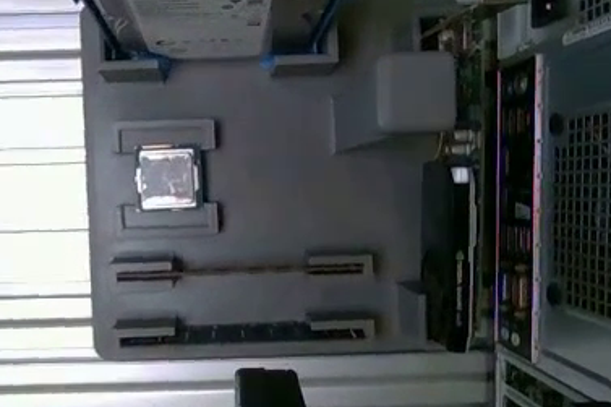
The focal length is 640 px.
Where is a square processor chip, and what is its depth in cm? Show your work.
Pixel: (167, 182)
Edge pixels: (166, 146), (170, 209)
Size in the image = sqrt((170 - 166)**2 + (209 - 146)**2) = 63 px
Physical size ~ 3.5 cm
Depth = focal length * physical size / size in the image = 640 * 3.5 / 63 = 35.6 cm
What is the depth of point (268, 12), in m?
0.278
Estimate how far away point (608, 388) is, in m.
0.265
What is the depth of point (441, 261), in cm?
31.3
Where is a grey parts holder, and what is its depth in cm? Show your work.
Pixel: (290, 260)
Edge pixels: (268, 66), (279, 354)
Size in the image = sqrt((279 - 268)**2 + (354 - 66)**2) = 288 px
Physical size ~ 16.5 cm
Depth = focal length * physical size / size in the image = 640 * 16.5 / 288 = 36.7 cm
